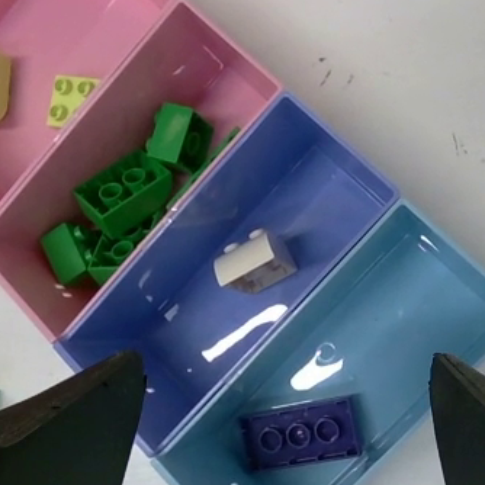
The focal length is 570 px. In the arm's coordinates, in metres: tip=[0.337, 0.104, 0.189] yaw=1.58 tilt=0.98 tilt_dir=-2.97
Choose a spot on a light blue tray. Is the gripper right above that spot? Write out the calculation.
Light blue tray: pixel (407, 298)
Going straight down, the gripper lands at: (372, 354)
Offset right in the picture: about 0.019 m
Offset up in the picture: about 0.030 m
Picture right, in the arm's axes = (cos(yaw), sin(yaw)) = (cos(1.58), sin(1.58)) = (-0.009, 1.000)
Picture up, in the arm's axes = (-sin(yaw), cos(yaw)) = (-1.000, -0.009)
Move = offset right * picture right + offset up * picture up = 0.019 * (-0.009, 1.000) + 0.030 * (-1.000, -0.009) = (-0.030, 0.019) m
New position = tip + move = (0.337, 0.104) + (-0.030, 0.019) = (0.307, 0.123) m
Length of the move = sqrt((-0.030)^2 + 0.019^2) = 0.036 m
Lined up (within 0.02 m)? 0.036 >= 0.02, so no
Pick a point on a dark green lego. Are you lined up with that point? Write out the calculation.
Dark green lego: pixel (182, 137)
Going straight down, the gripper lands at: (372, 354)
Offset right in the picture: about -0.097 m
Offset up in the picture: about 0.117 m
Picture right, in the arm's axes = (cos(yaw), sin(yaw)) = (cos(1.58), sin(1.58)) = (-0.009, 1.000)
Picture up, in the arm's axes = (-sin(yaw), cos(yaw)) = (-1.000, -0.009)
Move = offset right * picture right + offset up * picture up = -0.097 * (-0.009, 1.000) + 0.117 * (-1.000, -0.009) = (-0.116, -0.098) m
New position = tip + move = (0.337, 0.104) + (-0.116, -0.098) = (0.221, 0.006) m
Length of the move = sqrt((-0.116)^2 + (-0.098)^2) = 0.152 m
Lined up (within 0.02 m)? 0.152 >= 0.02, so no
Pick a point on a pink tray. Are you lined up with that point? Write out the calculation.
Pink tray: pixel (66, 10)
Going straight down, the gripper lands at: (372, 354)
Offset right in the picture: about -0.194 m
Offset up in the picture: about 0.220 m
Picture right, in the arm's axes = (cos(yaw), sin(yaw)) = (cos(1.58), sin(1.58)) = (-0.009, 1.000)
Picture up, in the arm's axes = (-sin(yaw), cos(yaw)) = (-1.000, -0.009)
Move = offset right * picture right + offset up * picture up = -0.194 * (-0.009, 1.000) + 0.220 * (-1.000, -0.009) = (-0.218, -0.196) m
New position = tip + move = (0.337, 0.104) + (-0.218, -0.196) = (0.119, -0.092) m
Length of the move = sqrt((-0.218)^2 + (-0.196)^2) = 0.293 m
Lined up (within 0.02 m)? 0.293 >= 0.02, so no
